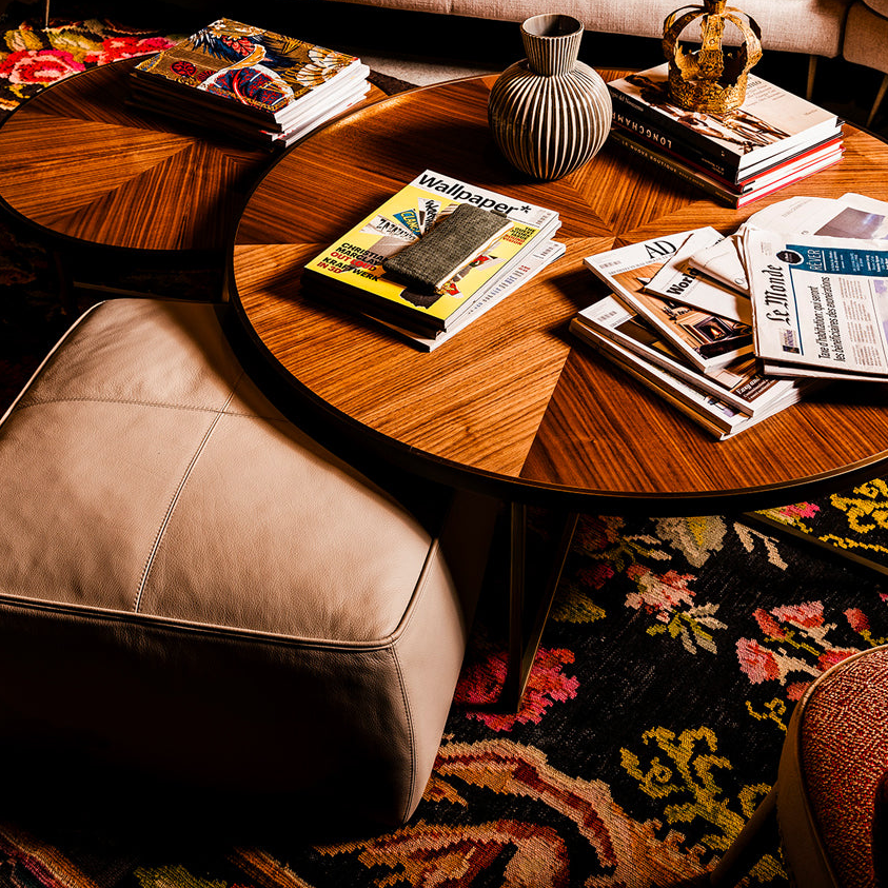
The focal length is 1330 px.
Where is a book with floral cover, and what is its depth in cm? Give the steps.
Pixel: (247, 75)
Opposite edges: (133, 71), (364, 79)
Size in the image = sqrt((364 - 133)^2 + (79 - 71)^2) = 231 px
Actual size: about 30.7 cm
Distance from the camera = focal length * actual size / size in the image = 1330 * 30.7 / 231 = 176.8 cm
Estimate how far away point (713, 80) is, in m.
1.552
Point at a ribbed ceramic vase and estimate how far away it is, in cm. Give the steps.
Pixel: (549, 102)
Opposite edges: (547, 180), (553, 14)
Size in the image = sqrt((553 - 547)^2 + (180 - 14)^2) = 166 px
Actual size: about 18.5 cm
Distance from the camera = focal length * actual size / size in the image = 1330 * 18.5 / 166 = 148.2 cm
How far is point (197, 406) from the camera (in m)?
1.328
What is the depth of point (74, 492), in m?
1.258
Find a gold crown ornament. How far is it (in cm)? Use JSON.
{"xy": [711, 59], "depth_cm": 153.9}
